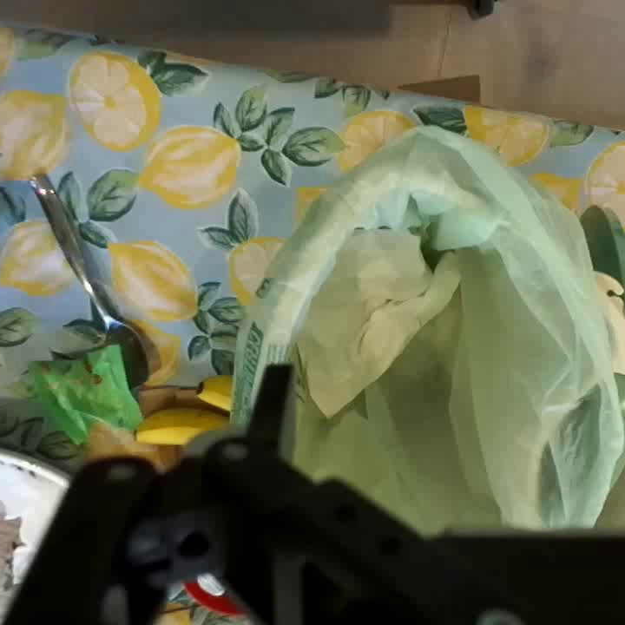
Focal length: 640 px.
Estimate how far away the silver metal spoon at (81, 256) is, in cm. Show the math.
Real span ≈ 20.2 cm
Endpoints: (37, 174), (147, 378)
Span in the image = √((147 − 37)² + (378 − 174)²) = 232 px
Distance = focal length × real span / span in the image = 640 × 20.2 / 232 = 55.7 cm
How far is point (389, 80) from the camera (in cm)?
129.6
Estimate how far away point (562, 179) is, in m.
0.569
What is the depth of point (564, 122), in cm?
55.9
